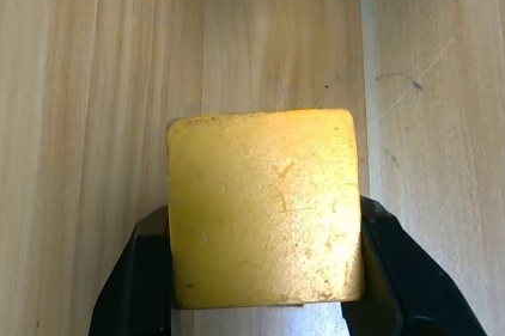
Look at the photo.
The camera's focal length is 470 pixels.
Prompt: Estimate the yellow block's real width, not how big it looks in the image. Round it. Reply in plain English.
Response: The real width of the yellow block is roughly 4cm.

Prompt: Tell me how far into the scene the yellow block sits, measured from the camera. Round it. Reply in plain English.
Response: Looking through the camera, the yellow block is about 10cm away.

